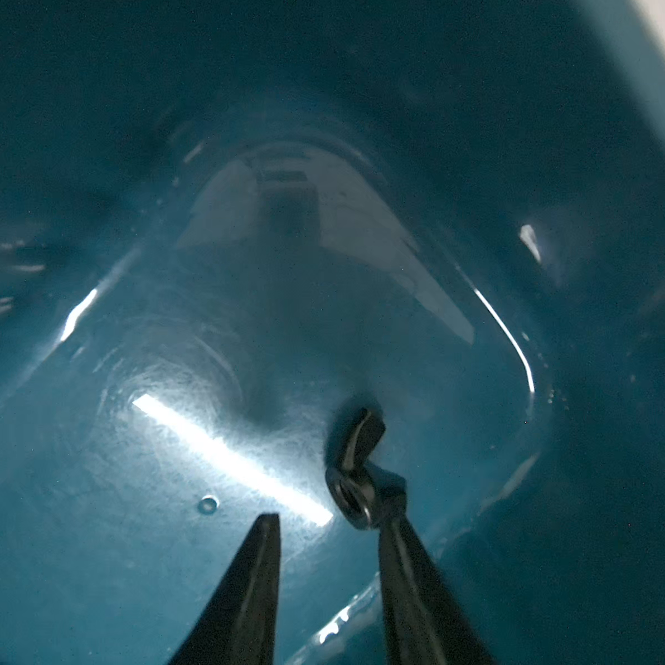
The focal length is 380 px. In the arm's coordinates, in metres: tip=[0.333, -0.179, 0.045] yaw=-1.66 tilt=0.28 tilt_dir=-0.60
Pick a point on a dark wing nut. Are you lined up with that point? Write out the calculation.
Dark wing nut: at (355, 454)
Where the gripper would land: (319, 468)
Gap right in the picture ~ 0.010 m
Gap up in the picture ~ 0.007 m
Picture right, in the arm's axes = (cos(yaw), sin(yaw)) = (cos(-1.66), sin(-1.66)) = (-0.089, -0.996)
Picture up, in the arm's axes = (-sin(yaw), cos(yaw)) = (0.996, -0.089)
Move = gap right * picture right + gap up * picture up = 0.010 * (-0.089, -0.996) + 0.007 * (0.996, -0.089) = (0.006, -0.011) m
Goal = tip + move = (0.333, -0.179) + (0.006, -0.011) = (0.339, -0.190) m
Distance to move = sqrt(0.006**2 + (-0.011)**2) = 0.013 m
Lined up (within 0.02 m)? 0.013 < 0.02, so yes
